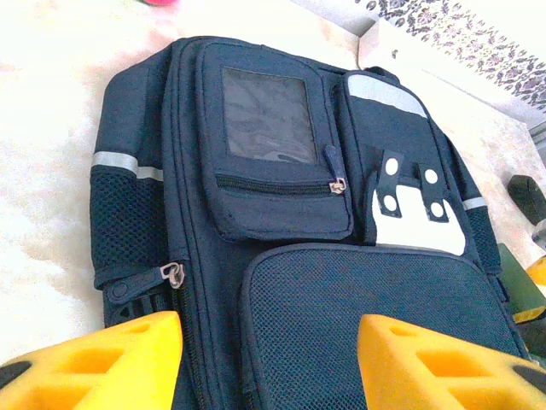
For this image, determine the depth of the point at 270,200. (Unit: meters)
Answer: 0.231m
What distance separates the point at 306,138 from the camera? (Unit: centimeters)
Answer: 27.5cm
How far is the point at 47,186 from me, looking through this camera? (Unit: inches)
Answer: 8.9in
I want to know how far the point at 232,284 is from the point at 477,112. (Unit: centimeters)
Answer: 64.0cm
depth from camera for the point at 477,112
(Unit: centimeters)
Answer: 62.8cm
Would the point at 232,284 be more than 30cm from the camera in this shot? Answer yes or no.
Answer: No
